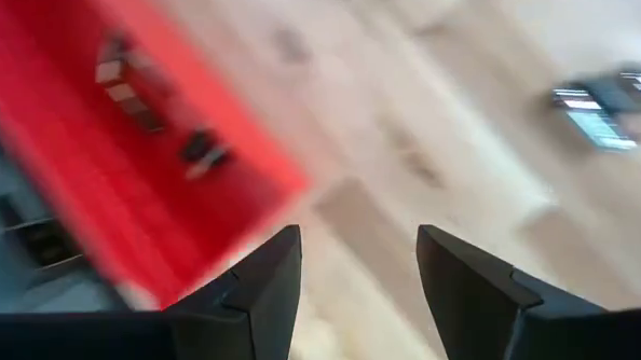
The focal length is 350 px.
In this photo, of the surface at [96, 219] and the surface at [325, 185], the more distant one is the surface at [325, 185].
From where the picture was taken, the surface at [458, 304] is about 7.9 cm away.
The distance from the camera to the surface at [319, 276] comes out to 27.1 cm.
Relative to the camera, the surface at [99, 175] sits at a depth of 23.8 cm.
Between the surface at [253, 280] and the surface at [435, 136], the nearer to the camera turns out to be the surface at [253, 280].
